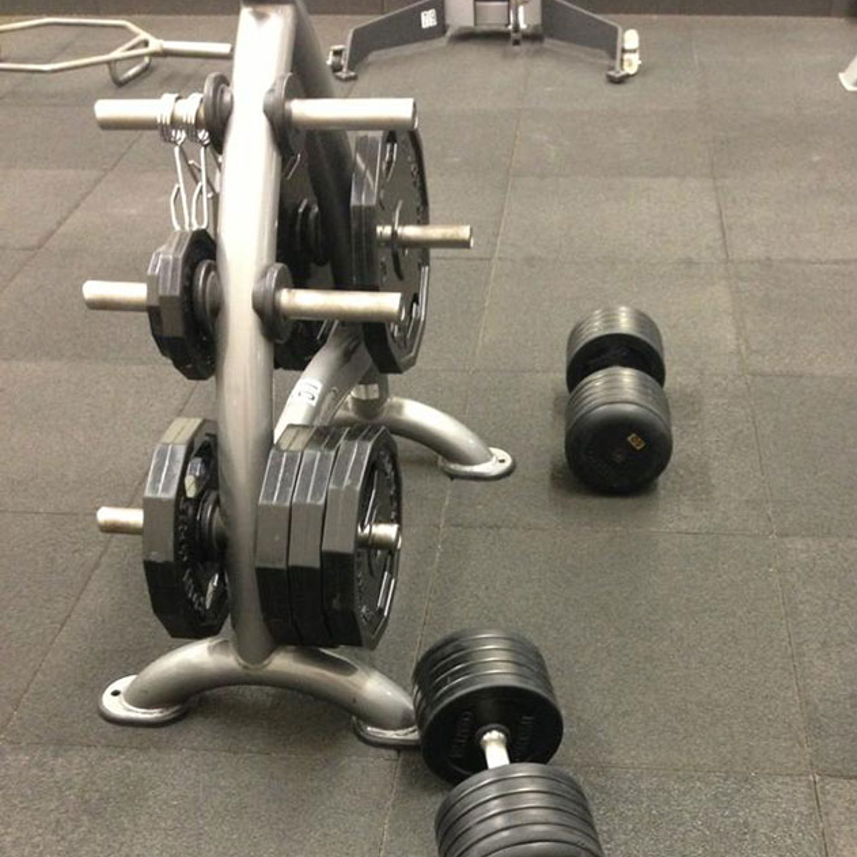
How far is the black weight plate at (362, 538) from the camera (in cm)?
153.9
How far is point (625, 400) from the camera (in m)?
2.180
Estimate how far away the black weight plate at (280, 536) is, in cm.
148.9
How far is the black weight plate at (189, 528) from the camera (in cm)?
154.4
